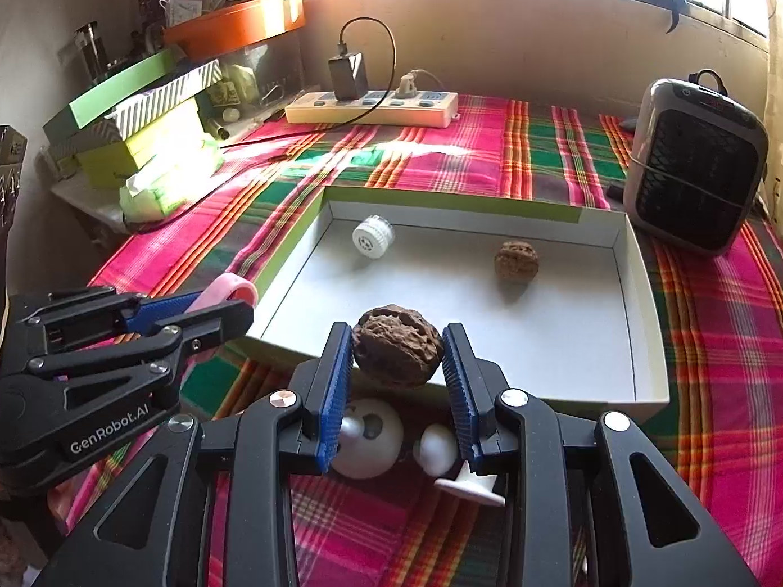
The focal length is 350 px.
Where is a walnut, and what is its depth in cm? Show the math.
Location: (516, 259)
Edges: (513, 284), (518, 240)
Apparent size = √((518 - 513)² + (284 - 240)²) = 44 px
True size ≈ 2.9 cm
Distance from the camera = focal length × true size / apparent size = 350 × 2.9 / 44 = 23.1 cm
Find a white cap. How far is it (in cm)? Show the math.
Location: (372, 235)
Edges: (359, 251), (388, 222)
Apparent size = √((388 - 359)² + (251 - 222)²) = 41 px
True size ≈ 3.0 cm
Distance from the camera = focal length × true size / apparent size = 350 × 3.0 / 41 = 25.6 cm
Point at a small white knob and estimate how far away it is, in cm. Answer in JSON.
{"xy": [437, 445], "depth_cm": 13.4}
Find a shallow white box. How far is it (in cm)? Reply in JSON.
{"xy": [650, 319], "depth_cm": 15.5}
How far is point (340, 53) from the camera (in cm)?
44.1
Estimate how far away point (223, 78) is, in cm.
52.8
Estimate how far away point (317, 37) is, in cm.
59.1
